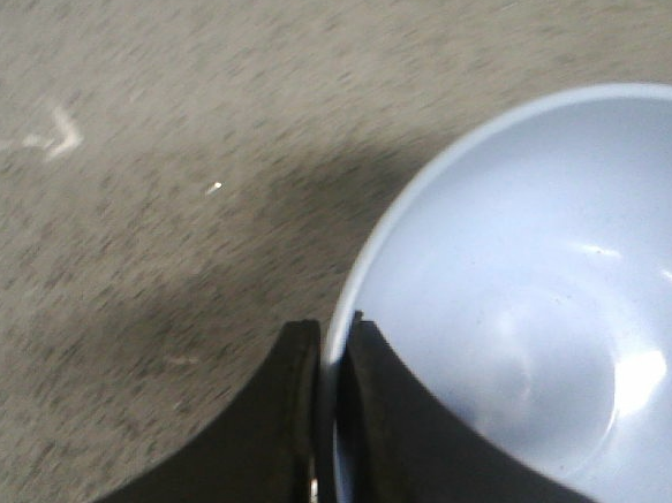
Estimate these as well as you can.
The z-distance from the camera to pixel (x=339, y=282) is 24 cm.
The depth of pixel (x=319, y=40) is 26 cm.
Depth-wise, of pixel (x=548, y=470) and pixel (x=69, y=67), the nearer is pixel (x=548, y=470).
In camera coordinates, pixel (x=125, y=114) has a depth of 23 cm.
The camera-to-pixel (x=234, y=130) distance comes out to 24 cm.
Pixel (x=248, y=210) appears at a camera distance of 24 cm.
